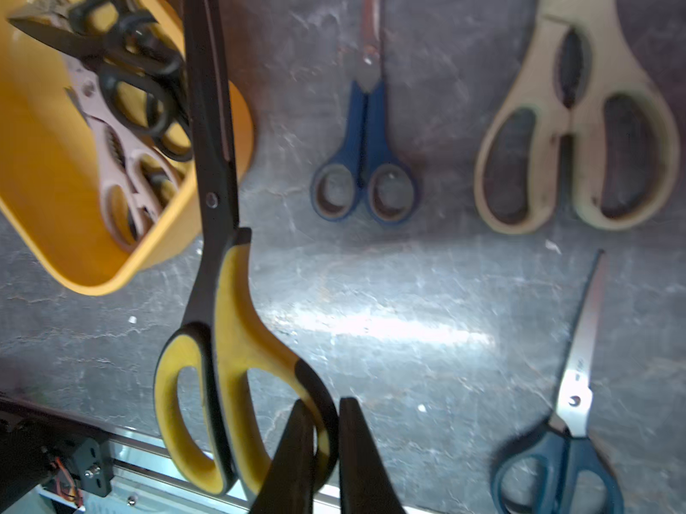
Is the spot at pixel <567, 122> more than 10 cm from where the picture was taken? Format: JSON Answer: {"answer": true}
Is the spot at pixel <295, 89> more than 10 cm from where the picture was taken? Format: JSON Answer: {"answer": true}
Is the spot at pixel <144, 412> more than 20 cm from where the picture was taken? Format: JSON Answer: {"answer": true}
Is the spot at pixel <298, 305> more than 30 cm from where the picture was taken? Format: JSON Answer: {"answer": false}
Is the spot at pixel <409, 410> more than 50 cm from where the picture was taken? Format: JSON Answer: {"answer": false}
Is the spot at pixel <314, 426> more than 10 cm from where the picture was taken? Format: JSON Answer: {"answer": false}
